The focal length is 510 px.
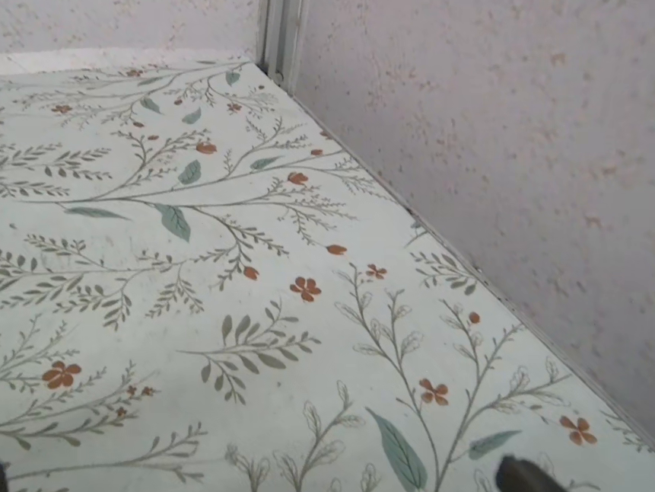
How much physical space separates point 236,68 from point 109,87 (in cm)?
13.2

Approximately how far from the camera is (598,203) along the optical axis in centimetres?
31.7

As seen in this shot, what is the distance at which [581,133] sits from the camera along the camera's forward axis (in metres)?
0.316

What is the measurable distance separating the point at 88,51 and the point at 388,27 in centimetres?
30.0

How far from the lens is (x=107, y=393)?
0.695 feet

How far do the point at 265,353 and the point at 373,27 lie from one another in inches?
12.39

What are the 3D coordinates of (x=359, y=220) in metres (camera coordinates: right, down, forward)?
(0.018, -0.017, 0.339)

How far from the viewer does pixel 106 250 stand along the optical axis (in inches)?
10.80

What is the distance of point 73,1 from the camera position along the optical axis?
0.449 metres

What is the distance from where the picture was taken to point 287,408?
22.7 centimetres

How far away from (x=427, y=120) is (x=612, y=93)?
0.145 m

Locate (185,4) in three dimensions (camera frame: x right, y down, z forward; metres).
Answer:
(-0.151, -0.240, 0.505)

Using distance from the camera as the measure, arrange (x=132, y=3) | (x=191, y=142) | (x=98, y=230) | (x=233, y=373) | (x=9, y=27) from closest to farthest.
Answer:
1. (x=233, y=373)
2. (x=98, y=230)
3. (x=191, y=142)
4. (x=9, y=27)
5. (x=132, y=3)

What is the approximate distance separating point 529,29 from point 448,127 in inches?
3.51

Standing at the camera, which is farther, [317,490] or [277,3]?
[277,3]

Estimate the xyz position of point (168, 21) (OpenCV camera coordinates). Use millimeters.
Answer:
(-170, -224, 507)

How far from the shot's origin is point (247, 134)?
40.2cm

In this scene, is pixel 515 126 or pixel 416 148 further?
pixel 416 148

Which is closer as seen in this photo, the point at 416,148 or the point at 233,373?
the point at 233,373

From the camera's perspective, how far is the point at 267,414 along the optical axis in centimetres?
22.2

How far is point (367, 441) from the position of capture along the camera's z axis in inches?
8.82

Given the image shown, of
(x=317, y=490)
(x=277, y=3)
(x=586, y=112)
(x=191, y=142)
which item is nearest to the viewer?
(x=317, y=490)

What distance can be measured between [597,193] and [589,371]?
103 mm
